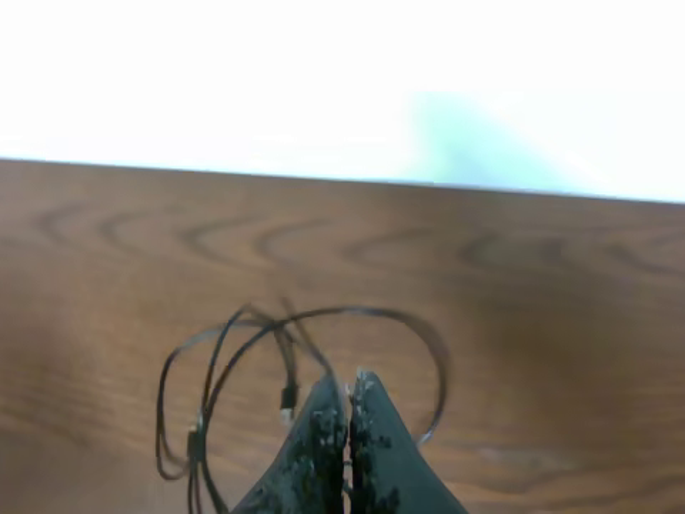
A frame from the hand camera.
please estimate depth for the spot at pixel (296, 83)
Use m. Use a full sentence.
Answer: From the viewpoint of this photo, the spot at pixel (296, 83) is 0.47 metres away.
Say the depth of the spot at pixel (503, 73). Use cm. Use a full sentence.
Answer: The spot at pixel (503, 73) is at a depth of 43 centimetres.
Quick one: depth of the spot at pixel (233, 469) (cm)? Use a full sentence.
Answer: The estimated depth of the spot at pixel (233, 469) from the camera is 43 centimetres.
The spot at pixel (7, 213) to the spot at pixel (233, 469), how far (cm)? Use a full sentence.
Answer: The spot at pixel (7, 213) and the spot at pixel (233, 469) are 46 centimetres apart.
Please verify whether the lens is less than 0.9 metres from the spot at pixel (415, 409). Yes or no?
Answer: Yes.
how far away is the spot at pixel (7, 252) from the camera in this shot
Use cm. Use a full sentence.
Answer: The z-distance from the camera to the spot at pixel (7, 252) is 57 centimetres.
